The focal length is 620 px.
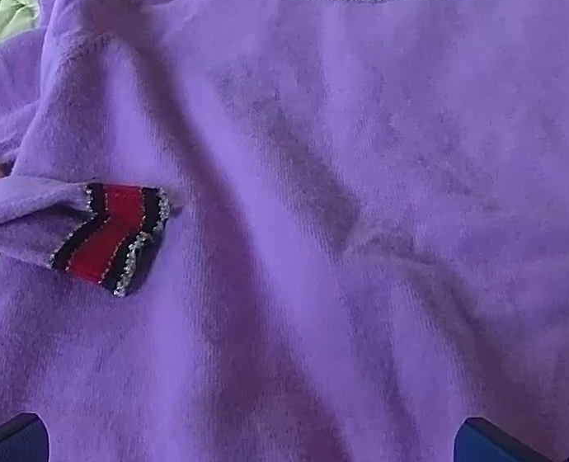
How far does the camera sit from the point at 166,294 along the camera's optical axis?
0.765ft

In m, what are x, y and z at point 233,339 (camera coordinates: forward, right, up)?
(0.217, -0.018, -0.038)

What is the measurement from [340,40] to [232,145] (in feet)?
0.357

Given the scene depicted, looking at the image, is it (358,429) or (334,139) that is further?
(334,139)

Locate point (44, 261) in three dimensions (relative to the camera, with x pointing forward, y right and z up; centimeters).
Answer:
(23.0, -9.5, -1.1)

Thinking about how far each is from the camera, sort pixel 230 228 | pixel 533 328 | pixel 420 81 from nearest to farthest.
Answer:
pixel 533 328, pixel 230 228, pixel 420 81

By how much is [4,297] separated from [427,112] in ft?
0.704

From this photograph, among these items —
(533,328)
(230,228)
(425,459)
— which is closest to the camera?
(425,459)

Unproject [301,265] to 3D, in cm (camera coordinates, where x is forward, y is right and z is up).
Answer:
(23.9, 0.7, -1.3)

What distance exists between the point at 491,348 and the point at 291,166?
0.397 ft

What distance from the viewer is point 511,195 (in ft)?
0.854

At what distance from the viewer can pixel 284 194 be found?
0.265 m

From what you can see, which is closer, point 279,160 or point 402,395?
point 402,395

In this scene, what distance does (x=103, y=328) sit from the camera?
22.4 centimetres

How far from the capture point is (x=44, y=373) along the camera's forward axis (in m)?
0.212

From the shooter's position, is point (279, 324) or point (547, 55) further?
point (547, 55)

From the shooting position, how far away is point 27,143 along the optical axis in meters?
0.282

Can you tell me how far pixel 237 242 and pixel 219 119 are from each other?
0.080 metres

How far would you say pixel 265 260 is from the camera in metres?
0.242

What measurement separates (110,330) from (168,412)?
4.4cm

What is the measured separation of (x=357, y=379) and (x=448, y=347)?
0.035 m

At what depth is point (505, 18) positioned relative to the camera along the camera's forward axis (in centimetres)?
36.3

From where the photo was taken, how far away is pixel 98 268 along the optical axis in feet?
0.766
